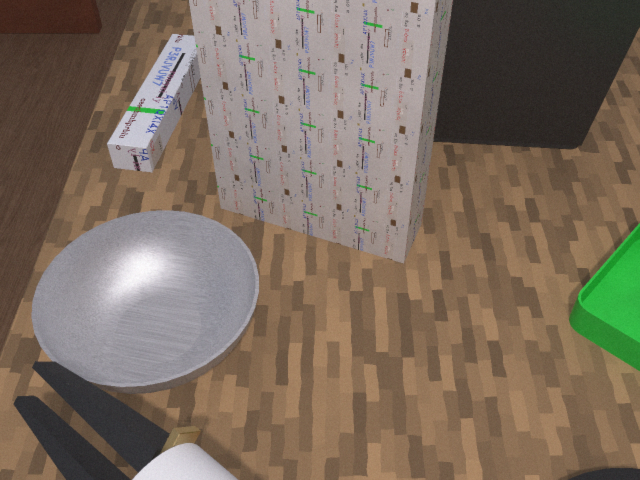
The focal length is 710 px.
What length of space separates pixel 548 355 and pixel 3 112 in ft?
6.170

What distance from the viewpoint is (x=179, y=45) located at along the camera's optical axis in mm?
871

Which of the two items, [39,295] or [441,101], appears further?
[441,101]

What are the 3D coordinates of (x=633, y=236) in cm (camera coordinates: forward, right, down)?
(66.5, 29.3, -0.3)

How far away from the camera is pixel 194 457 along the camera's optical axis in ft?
1.310

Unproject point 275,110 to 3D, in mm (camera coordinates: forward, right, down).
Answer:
(604, -38, -110)

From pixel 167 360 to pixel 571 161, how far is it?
0.476m

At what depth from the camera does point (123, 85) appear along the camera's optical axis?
2.873 ft

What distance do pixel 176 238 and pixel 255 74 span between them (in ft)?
0.560

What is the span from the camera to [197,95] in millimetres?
861

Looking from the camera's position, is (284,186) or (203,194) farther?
(203,194)

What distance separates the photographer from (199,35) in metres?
0.579

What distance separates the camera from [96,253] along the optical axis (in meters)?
0.636

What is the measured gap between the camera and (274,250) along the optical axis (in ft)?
2.258

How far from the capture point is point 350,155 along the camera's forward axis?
605 mm

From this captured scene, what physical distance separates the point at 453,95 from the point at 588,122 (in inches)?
5.80

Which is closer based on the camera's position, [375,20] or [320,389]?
[375,20]
